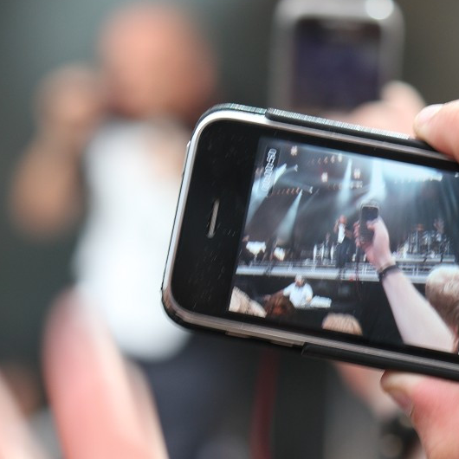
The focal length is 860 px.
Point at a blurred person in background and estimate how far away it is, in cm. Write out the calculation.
Location: (120, 165)
Endpoints: (120, 347), (136, 4)
Span in pixels = √((136 − 120)² + (347 − 4)²) = 343 px
Actual span ≈ 80.0 cm
Depth = focal length × actual span / span in pixels = 860 × 80.0 / 343 = 200.6 cm
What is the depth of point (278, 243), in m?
1.112
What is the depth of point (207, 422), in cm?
196.5
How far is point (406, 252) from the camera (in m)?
1.103
